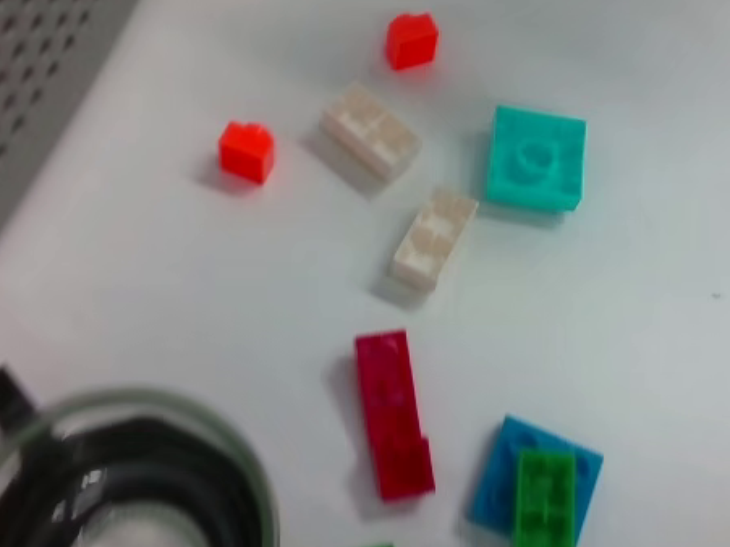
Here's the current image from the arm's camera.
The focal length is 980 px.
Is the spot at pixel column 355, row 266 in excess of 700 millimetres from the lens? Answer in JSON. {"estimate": false}
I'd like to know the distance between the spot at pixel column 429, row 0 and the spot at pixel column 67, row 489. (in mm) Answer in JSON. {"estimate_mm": 215}
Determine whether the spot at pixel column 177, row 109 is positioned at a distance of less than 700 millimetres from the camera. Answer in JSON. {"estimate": true}
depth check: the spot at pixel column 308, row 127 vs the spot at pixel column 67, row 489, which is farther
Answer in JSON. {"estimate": "spot at pixel column 308, row 127"}
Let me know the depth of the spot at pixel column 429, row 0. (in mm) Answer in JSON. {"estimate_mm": 370}
